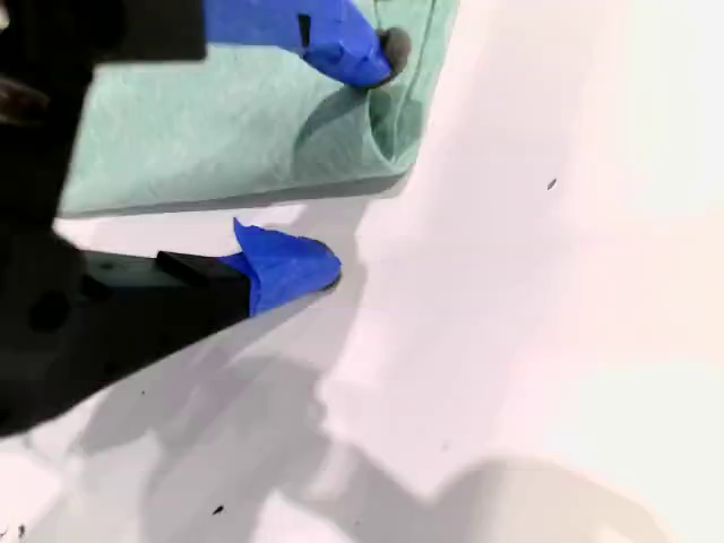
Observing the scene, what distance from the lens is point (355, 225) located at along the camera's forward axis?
0.509ft

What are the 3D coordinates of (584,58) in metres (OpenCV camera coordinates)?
(0.056, -0.064, 0.142)

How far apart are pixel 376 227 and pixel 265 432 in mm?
76

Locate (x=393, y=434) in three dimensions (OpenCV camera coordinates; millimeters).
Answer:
(2, 52, 134)

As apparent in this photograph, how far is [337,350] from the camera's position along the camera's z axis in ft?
0.481

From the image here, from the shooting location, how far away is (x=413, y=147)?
14.9 centimetres

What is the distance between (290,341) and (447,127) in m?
0.089

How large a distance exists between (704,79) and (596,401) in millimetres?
95

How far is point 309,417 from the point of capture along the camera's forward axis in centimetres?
14.4

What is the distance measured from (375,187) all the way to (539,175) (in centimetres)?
5.0

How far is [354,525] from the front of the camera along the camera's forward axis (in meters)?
0.132

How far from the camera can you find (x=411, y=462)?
131mm

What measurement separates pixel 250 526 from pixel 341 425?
41 millimetres

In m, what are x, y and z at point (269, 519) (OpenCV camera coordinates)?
(-0.033, 0.080, 0.141)

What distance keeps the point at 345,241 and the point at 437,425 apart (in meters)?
0.066

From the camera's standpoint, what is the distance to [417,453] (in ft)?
0.430

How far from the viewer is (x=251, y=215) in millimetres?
171

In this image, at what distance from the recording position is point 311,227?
16.1 cm
